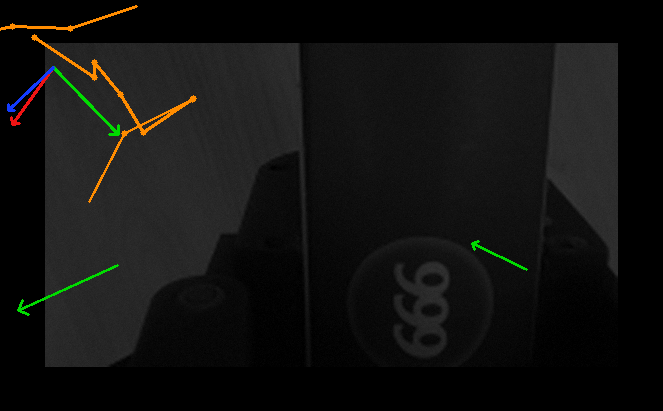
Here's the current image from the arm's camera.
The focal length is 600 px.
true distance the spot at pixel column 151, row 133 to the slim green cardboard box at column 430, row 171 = 255 mm
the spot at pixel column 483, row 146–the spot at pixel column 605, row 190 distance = 298 mm
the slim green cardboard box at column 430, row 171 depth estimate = 70 mm
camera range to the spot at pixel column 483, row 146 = 69 mm
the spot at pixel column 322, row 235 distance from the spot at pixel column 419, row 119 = 18 mm
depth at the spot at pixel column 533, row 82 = 67 mm
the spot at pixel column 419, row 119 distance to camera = 68 mm
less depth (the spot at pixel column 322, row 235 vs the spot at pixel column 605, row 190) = The spot at pixel column 322, row 235
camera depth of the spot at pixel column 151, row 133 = 301 mm
